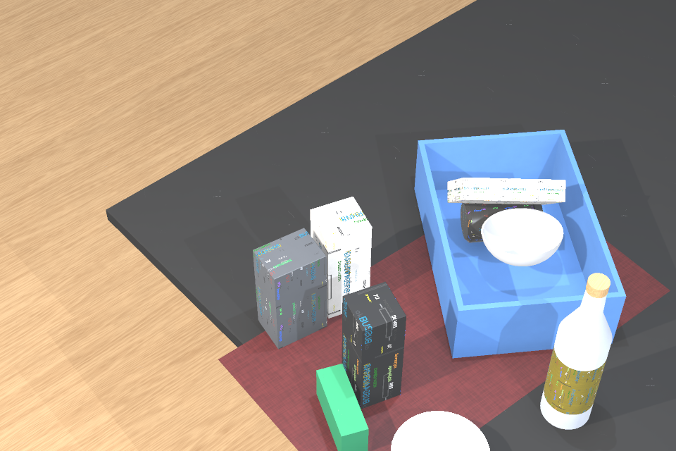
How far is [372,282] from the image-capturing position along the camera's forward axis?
6.207 feet

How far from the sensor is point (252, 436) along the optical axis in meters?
2.46

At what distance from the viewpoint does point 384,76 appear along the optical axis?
2261 millimetres

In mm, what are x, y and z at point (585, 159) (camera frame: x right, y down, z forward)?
(462, -123, 2098)

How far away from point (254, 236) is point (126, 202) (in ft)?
0.81

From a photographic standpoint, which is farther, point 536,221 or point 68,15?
point 68,15

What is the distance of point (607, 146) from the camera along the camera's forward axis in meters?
2.12

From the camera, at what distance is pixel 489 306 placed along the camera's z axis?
170.5 centimetres

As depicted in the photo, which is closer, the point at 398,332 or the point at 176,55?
the point at 398,332

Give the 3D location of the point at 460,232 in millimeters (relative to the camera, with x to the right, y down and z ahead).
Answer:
(214, 13, 1966)

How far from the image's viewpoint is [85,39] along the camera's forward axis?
3406 mm

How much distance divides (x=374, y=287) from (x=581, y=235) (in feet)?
1.48

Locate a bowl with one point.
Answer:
(522, 236)

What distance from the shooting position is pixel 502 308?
1.71 metres

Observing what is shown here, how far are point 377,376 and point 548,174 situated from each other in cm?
58.3

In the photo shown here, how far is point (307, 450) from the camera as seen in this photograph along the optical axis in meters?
1.67

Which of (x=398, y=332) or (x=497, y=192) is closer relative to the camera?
(x=398, y=332)

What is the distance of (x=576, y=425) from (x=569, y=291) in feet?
0.88
